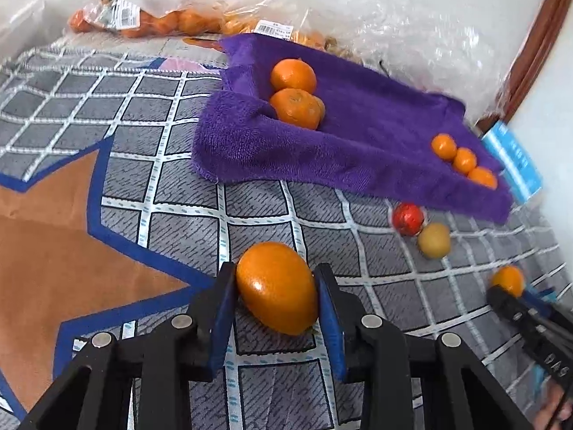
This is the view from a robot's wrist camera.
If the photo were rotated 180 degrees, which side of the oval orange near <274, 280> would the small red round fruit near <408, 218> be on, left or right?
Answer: left
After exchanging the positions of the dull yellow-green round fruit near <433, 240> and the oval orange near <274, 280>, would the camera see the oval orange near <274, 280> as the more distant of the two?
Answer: yes
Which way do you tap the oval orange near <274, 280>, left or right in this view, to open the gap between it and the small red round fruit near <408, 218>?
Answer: left
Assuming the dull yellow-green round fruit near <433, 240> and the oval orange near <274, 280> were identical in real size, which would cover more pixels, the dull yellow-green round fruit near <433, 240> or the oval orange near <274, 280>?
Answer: the oval orange
